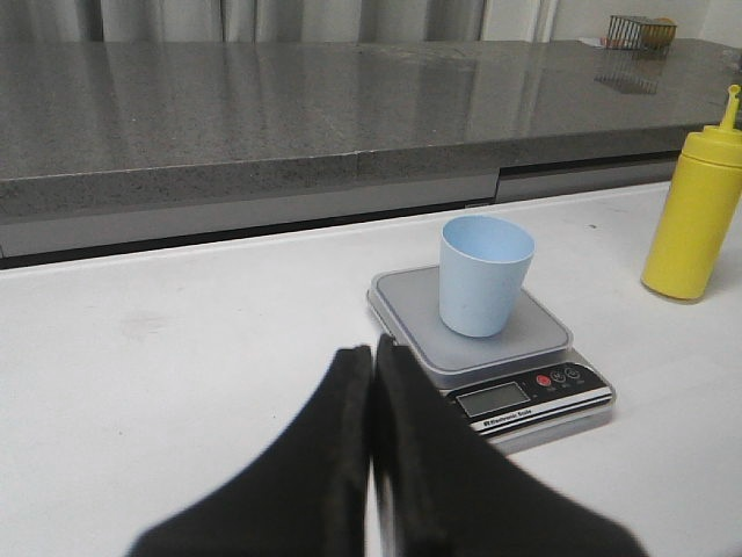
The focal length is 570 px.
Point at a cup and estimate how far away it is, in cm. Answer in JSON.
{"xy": [485, 250], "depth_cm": 49.4}
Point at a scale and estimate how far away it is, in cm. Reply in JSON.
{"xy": [526, 391], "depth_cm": 44.8}
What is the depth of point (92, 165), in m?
0.563
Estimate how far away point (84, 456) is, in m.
0.391
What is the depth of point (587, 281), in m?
0.627
